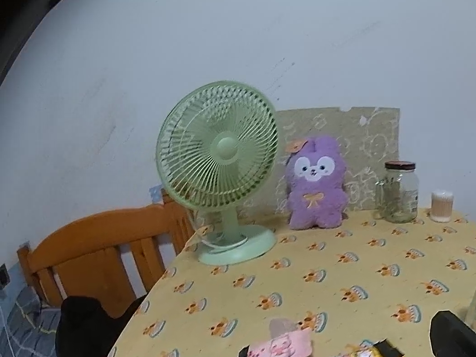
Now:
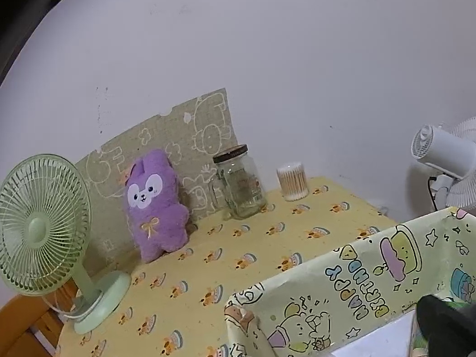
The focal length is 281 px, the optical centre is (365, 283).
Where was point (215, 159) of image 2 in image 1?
[387, 165]
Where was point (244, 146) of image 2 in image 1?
[414, 164]
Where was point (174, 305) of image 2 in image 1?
[345, 268]
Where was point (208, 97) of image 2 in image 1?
[385, 111]
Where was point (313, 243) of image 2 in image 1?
[471, 257]
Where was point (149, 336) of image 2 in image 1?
[320, 284]
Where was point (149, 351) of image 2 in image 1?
[325, 295]
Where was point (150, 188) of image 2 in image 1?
[322, 167]
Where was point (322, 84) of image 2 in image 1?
[473, 133]
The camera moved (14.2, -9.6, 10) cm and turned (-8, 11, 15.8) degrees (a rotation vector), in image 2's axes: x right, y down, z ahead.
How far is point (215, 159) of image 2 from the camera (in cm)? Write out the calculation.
In image 1: (387, 165)
Lens distortion: too large to triangulate
Depth by eye ≈ 43.5 cm
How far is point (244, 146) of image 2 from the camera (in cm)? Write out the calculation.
In image 1: (414, 164)
Lens distortion: too large to triangulate
Depth by eye ≈ 44.8 cm
